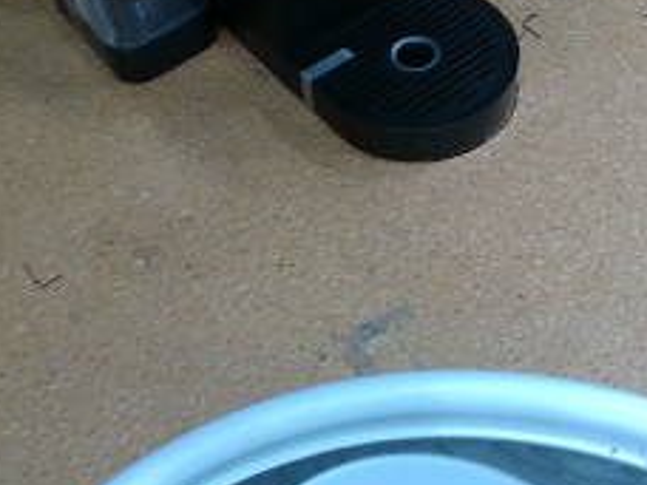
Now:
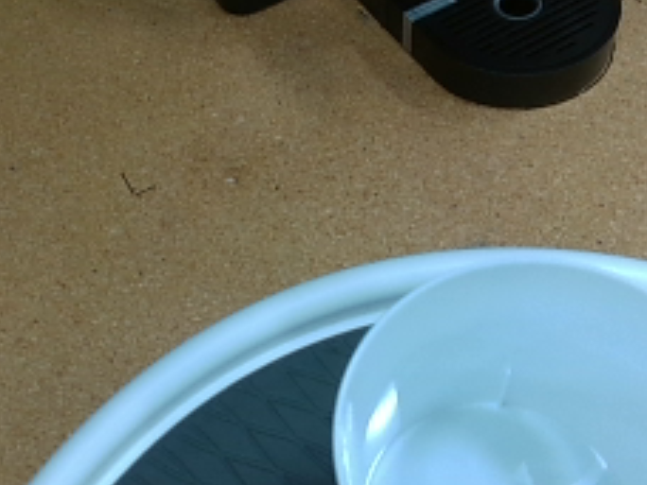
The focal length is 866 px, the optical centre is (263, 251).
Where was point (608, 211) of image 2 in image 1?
[527, 262]
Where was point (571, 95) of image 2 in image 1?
[478, 142]
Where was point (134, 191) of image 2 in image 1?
[39, 283]
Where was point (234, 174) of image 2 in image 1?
[142, 255]
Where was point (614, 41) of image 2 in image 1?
[516, 83]
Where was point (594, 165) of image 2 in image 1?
[507, 214]
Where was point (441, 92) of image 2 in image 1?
[349, 149]
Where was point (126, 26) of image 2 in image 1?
[19, 104]
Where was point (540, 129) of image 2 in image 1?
[451, 180]
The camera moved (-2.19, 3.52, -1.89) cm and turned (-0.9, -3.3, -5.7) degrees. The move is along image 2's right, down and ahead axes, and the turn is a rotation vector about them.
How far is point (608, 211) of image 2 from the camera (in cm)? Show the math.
Match in image 1: (527, 262)
Lens distortion: small
Without the rotation = (527, 262) rotated by (0.9, 3.3, 5.7) degrees = (581, 278)
Disparity in y = 278 - 211 = 67 px
Pixels from centre = 278 - 251 = 27 px
Depth = (focal length × move down - pixels from centre × move ahead) / disparity = (866 × 3.52 - 27 × (-1.89)) / 67 = (3048.32 - (-51.03)) / 67 = 3099.35 / 67 = 46.3 cm
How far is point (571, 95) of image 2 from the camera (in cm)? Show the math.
Match in image 1: (478, 142)
Lens distortion: small
Without the rotation = (478, 142) rotated by (0.9, 3.3, 5.7) degrees = (543, 151)
Disparity in y = 151 - 95 = 56 px
Pixels from centre = 151 - 251 = -100 px
Depth = (focal length × move down - pixels from centre × move ahead) / disparity = (866 × 3.52 - (-100) × (-1.89)) / 56 = (3048.32 - 189) / 56 = 2859.32 / 56 = 51.1 cm
